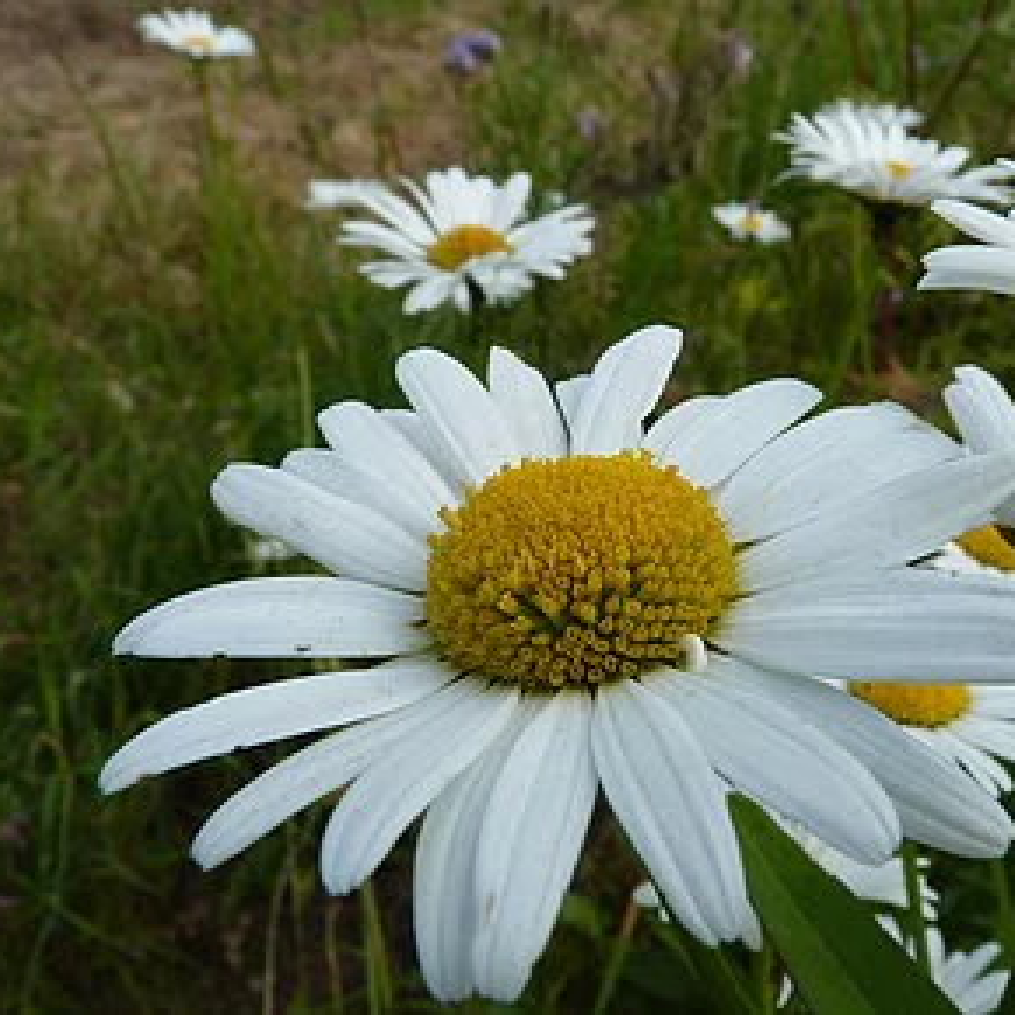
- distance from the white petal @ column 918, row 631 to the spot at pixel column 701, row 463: 1.0 in
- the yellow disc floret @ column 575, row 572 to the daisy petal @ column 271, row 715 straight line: 0.7 in
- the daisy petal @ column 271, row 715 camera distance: 5.0 in
